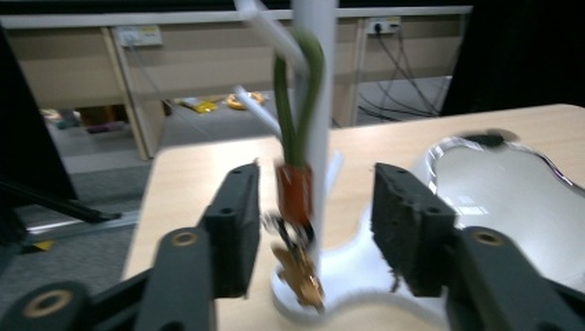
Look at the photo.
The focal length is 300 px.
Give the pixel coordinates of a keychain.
(295, 192)
